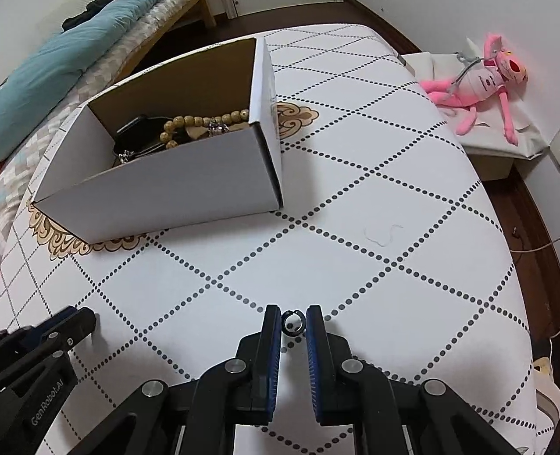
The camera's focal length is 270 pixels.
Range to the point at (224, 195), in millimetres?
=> approximately 156 mm
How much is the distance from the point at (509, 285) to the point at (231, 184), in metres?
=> approximately 0.18 m
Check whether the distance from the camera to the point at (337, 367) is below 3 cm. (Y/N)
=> N
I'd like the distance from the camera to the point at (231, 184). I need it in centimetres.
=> approximately 15 cm
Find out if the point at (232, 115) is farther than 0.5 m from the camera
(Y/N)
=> N
